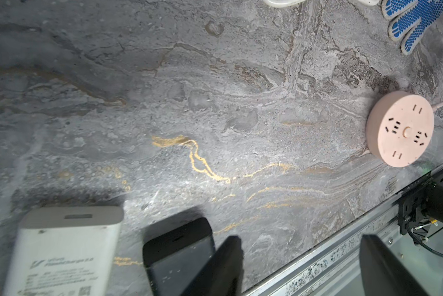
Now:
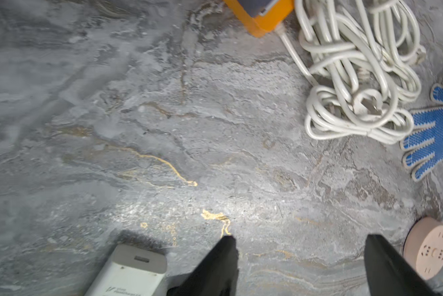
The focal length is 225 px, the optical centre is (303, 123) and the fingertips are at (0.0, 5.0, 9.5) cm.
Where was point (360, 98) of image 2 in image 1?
out of view
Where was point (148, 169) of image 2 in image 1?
[30, 93]
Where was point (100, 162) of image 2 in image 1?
out of view
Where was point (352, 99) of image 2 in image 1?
out of view
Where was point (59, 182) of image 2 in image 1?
out of view
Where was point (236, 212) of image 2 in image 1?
[201, 131]
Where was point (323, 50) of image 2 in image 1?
out of view
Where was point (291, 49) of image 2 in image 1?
out of view
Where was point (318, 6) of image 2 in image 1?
out of view
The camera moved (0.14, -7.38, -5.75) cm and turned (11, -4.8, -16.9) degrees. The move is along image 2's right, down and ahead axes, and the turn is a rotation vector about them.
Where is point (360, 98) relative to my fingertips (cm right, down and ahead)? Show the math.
Same point in image 1: out of view, so can't triangulate
Estimated depth: about 24.3 cm
Right of the camera = (x - centre x) * depth / focal length = (360 - 303) * 24.3 / 225 = 6.2 cm
Down from the camera = (y - centre y) * depth / focal length = (98 - 123) * 24.3 / 225 = -2.7 cm
From the fingertips = (right, down, depth) - fingertips = (6.2, -2.7, 24.3) - (0.0, 5.0, 9.5) = (6.2, -7.7, 14.8) cm
If I closed now, would that point be between the fingertips? no
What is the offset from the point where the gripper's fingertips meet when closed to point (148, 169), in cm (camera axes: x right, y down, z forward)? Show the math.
Same point in image 1: (30, 93)
Lens distortion: small
Without the rotation = (30, 93) rotated by (-11, 4.8, 16.9) degrees = (92, 70)
Parallax in y = 70 - 169 = -99 px
Pixels from centre = 70 - 123 = -53 px
Depth = (focal length * move down - pixels from centre * move ahead) / parallax = (225 * (-7.38) - (-53) * (-5.75)) / (-99) = (-1660.5 - 304.75) / (-99) = -1965.25 / (-99) = 19.9 cm
Right of the camera: about -13.7 cm
Down from the camera: about 3.8 cm
From the fingertips = (right, down, depth) - fingertips = (-13.7, 3.8, 19.9) - (0.0, 5.0, 9.5) = (-13.7, -1.2, 10.4) cm
If I closed now, would that point be between the fingertips? no
